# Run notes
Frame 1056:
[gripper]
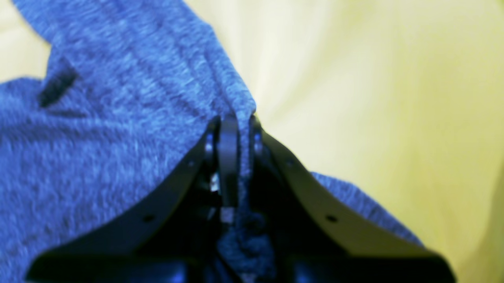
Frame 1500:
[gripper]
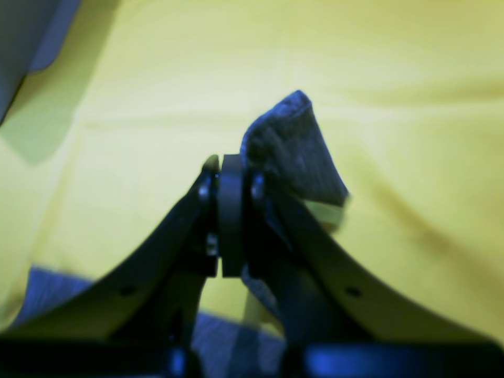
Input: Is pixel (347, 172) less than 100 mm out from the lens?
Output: No
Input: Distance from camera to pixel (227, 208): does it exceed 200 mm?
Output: No
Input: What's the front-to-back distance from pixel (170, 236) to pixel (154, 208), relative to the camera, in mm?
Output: 156
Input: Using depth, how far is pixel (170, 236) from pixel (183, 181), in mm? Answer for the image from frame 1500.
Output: 160
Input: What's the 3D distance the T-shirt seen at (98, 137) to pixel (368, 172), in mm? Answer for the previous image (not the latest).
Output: 151
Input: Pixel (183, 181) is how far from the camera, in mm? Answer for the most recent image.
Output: 233
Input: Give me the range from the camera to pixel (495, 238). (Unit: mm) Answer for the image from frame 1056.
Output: 113
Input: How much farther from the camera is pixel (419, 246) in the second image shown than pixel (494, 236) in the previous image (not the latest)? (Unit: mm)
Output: 43
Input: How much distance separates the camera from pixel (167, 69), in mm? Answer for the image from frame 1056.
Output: 125
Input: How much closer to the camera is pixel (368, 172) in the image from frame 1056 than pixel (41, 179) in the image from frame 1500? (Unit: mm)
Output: 176
